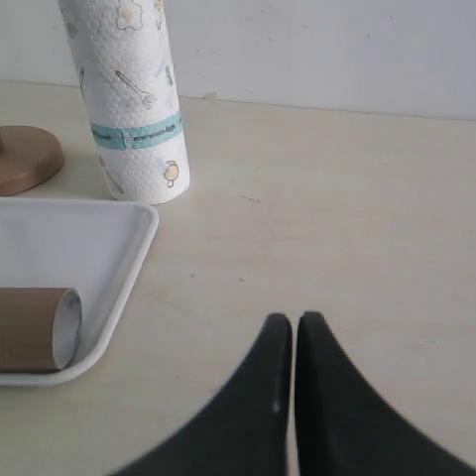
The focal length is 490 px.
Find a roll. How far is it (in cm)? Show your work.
Position in the image: (133, 99)
Opposite edges: (86, 105), (176, 91)
Apparent span = sqrt((176 - 86)^2 + (105 - 91)^2) = 91 px
True span: about 7.6 cm
Depth = focal length * true span / apparent span = 490 * 7.6 / 91 = 40.9 cm
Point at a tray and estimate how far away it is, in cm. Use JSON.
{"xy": [71, 248], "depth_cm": 41.1}
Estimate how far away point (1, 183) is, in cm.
46.6
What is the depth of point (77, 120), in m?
0.62
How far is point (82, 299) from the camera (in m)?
0.36
